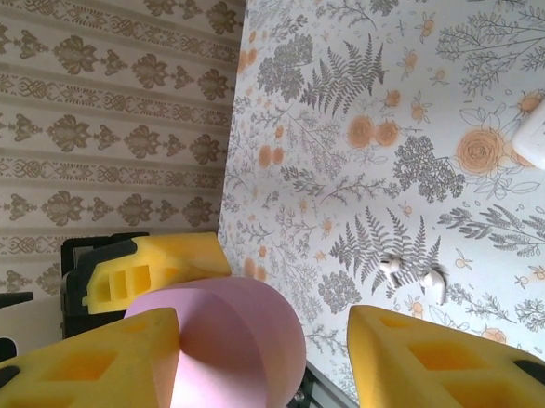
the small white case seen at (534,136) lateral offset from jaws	right: 20.8 cm
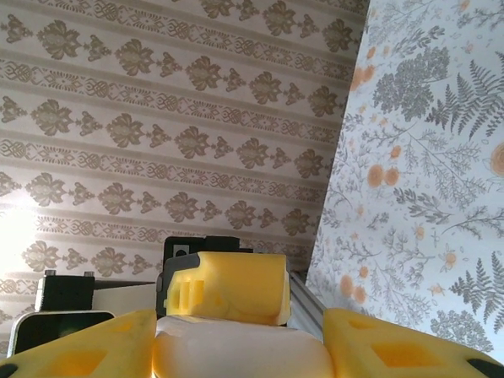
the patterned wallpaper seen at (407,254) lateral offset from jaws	right: 24.5 cm
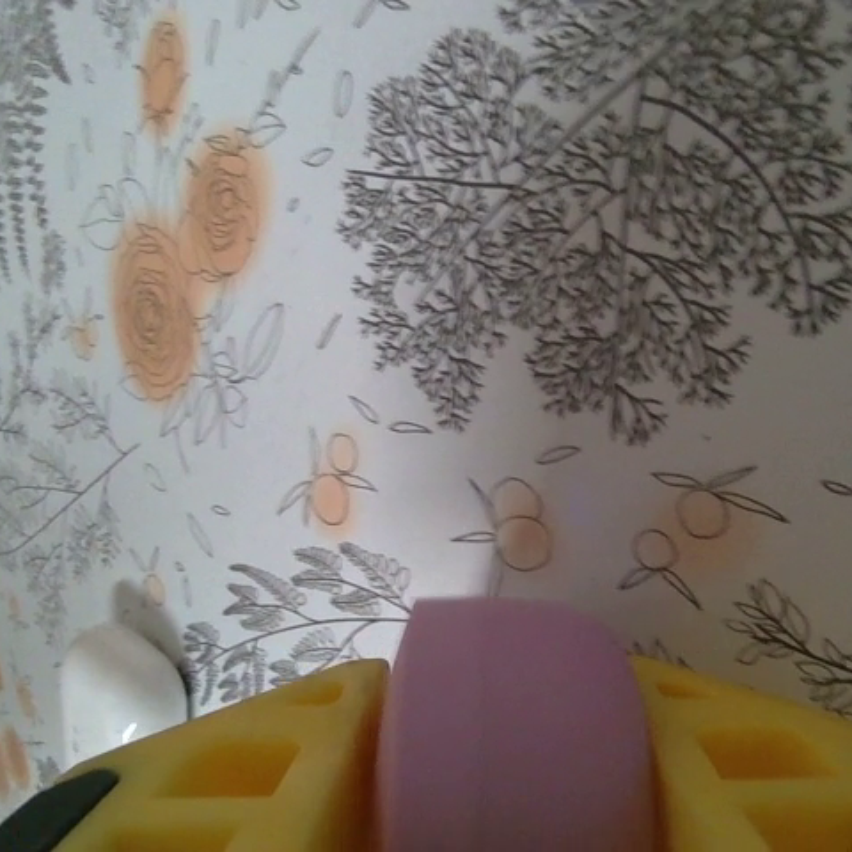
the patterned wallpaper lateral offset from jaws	left: 2.9 cm
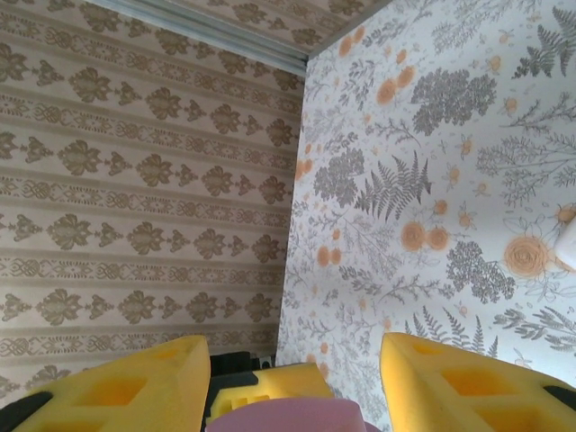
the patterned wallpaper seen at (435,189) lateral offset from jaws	right: 18.8 cm
